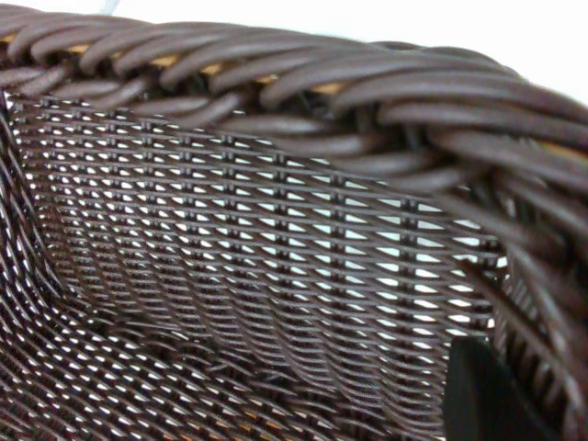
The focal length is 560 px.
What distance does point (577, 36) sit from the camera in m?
0.256

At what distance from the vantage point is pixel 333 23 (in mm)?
350

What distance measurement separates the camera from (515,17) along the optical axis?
275 millimetres

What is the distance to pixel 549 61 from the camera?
0.266 metres

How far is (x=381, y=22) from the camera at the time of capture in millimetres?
327

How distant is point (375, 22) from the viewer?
1.081 ft

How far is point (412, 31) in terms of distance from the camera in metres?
0.314

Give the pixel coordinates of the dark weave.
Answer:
[257, 275]

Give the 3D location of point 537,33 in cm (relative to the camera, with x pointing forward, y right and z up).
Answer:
(26.9, 11.8, 9.2)

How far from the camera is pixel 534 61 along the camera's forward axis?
0.891ft
